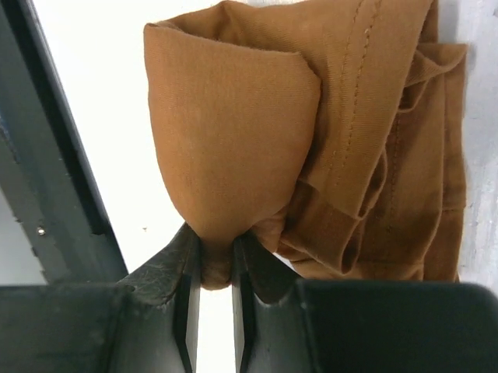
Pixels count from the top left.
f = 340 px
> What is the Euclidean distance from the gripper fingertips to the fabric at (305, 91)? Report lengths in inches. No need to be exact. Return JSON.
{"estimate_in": 3}
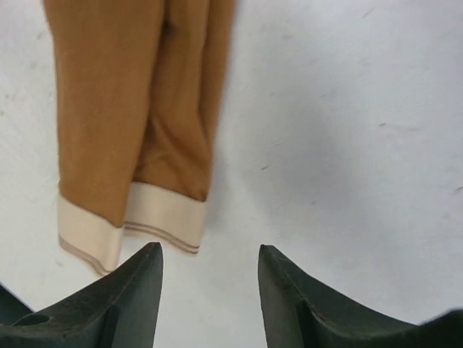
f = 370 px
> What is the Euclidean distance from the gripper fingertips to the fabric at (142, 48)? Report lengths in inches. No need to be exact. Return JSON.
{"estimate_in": 4}
